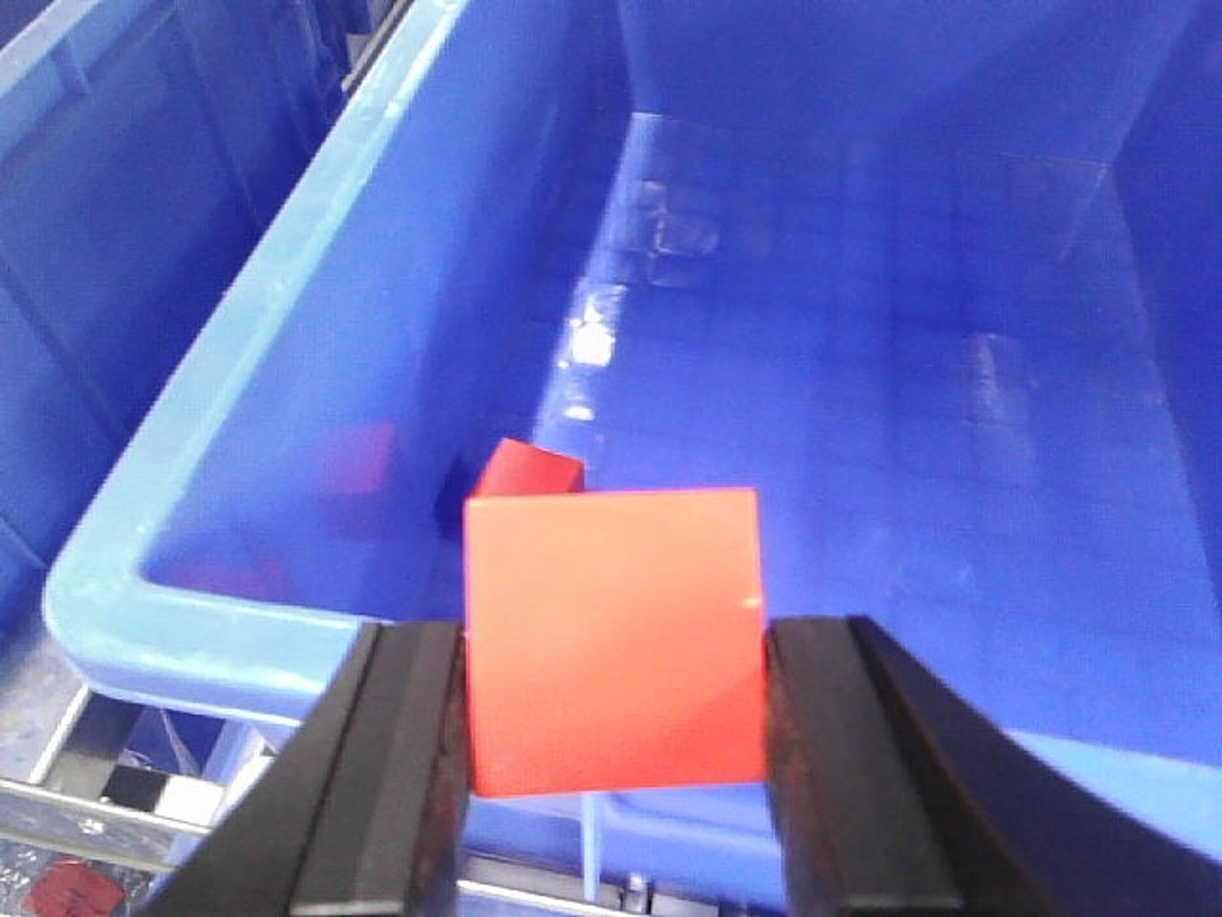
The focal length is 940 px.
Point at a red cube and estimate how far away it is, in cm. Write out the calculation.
Pixel: (611, 640)
Edge pixels: (612, 494), (619, 788)
Size in the image = sqrt((619 - 612)^2 + (788 - 494)^2) = 294 px
Physical size: about 3.2 cm
Depth = focal length * physical size / size in the image = 940 * 3.2 / 294 = 10.2 cm
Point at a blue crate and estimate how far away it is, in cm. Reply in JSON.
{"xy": [251, 612], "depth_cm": 19.0}
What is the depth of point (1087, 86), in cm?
51.9
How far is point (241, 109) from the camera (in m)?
0.453
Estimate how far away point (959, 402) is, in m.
0.440
